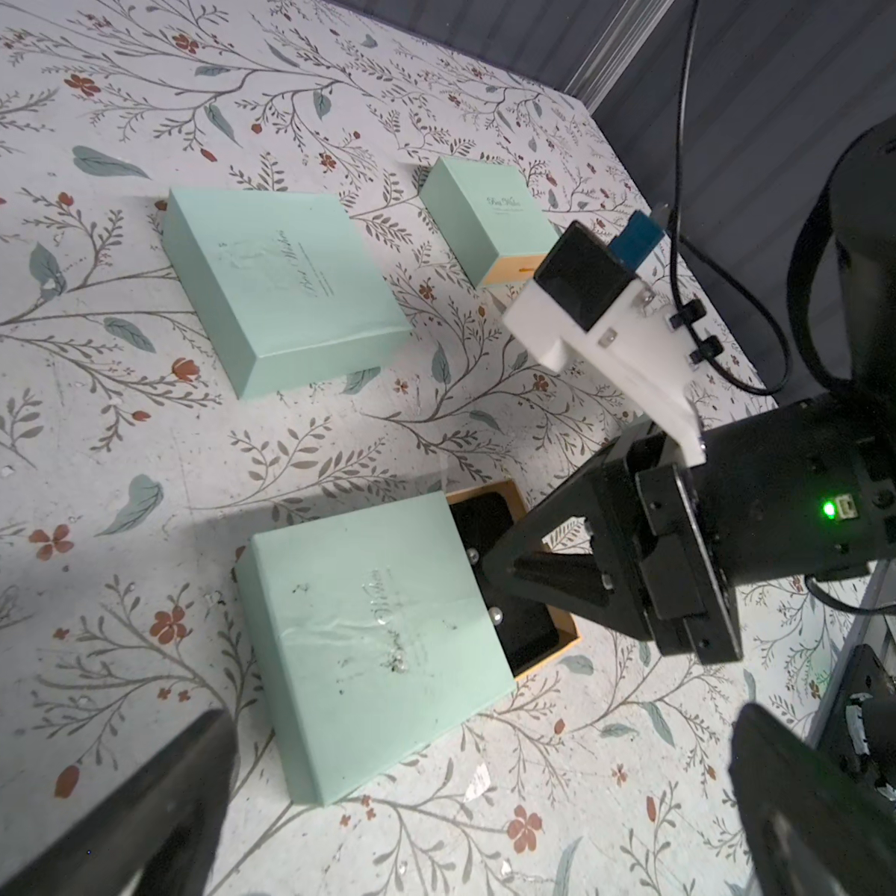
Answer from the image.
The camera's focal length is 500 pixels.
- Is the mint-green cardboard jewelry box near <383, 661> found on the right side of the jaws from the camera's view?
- No
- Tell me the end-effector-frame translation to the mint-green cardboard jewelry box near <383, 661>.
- Left 3.7cm, down 6.8cm, forward 7.6cm
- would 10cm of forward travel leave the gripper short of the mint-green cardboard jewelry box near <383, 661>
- No
